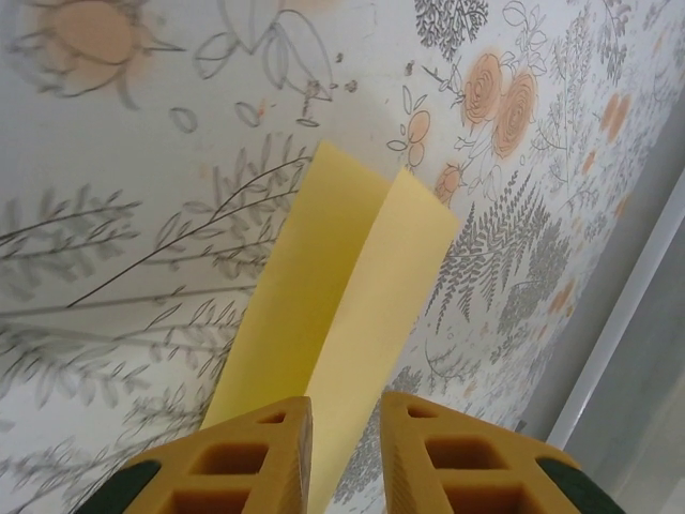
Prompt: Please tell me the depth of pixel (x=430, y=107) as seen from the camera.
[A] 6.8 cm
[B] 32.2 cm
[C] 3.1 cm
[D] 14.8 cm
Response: [D] 14.8 cm

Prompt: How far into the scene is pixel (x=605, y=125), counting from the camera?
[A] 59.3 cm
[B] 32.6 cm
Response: [B] 32.6 cm

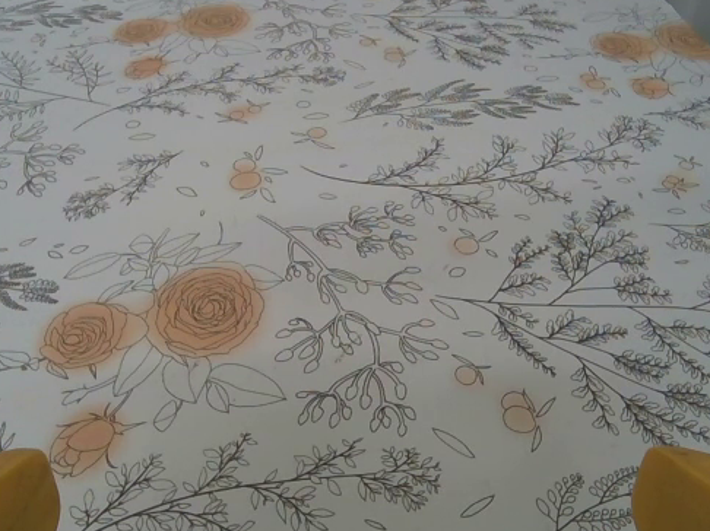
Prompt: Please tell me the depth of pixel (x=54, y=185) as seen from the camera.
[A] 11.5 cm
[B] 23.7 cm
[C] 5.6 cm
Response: [B] 23.7 cm

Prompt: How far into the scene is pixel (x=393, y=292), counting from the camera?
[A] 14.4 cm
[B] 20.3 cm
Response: [B] 20.3 cm

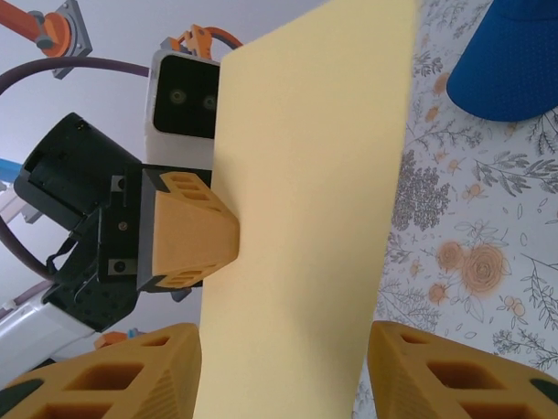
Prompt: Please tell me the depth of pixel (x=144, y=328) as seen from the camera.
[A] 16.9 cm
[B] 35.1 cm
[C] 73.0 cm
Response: [C] 73.0 cm

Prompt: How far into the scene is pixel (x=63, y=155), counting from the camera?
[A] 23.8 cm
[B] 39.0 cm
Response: [A] 23.8 cm

